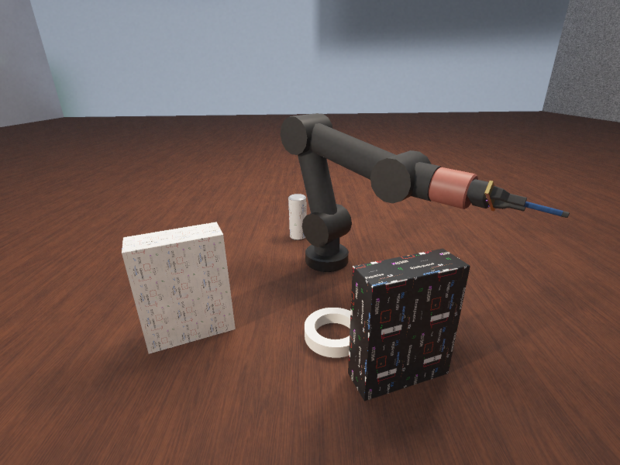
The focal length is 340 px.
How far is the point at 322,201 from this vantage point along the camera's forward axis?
839 mm

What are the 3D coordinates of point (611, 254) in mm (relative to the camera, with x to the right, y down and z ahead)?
(832, 61, 947)

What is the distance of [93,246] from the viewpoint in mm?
1037

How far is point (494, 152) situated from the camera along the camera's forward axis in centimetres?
222.7

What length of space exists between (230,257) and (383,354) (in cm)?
57.4

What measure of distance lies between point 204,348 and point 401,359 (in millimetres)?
354

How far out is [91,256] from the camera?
978 mm

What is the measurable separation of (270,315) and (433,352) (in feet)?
1.092

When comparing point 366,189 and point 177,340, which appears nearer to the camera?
point 177,340

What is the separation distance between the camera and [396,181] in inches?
25.65

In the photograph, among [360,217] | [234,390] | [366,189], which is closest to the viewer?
[234,390]

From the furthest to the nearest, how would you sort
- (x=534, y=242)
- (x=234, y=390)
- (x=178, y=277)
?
(x=534, y=242) > (x=178, y=277) > (x=234, y=390)

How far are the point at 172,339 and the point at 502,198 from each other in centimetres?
62.6

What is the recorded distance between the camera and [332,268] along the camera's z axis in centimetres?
87.4

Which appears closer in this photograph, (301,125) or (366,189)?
(301,125)

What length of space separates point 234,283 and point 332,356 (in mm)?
334

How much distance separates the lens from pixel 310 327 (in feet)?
2.134

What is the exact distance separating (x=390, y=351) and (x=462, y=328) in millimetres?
252

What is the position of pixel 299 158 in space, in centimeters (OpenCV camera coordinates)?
(-2.5, -18.0, 83.4)

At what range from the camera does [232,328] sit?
0.679 m

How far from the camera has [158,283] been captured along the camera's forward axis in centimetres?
58.3

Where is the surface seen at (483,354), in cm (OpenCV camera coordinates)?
(30.9, 21.8, 61.4)

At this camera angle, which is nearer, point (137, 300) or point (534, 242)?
point (137, 300)
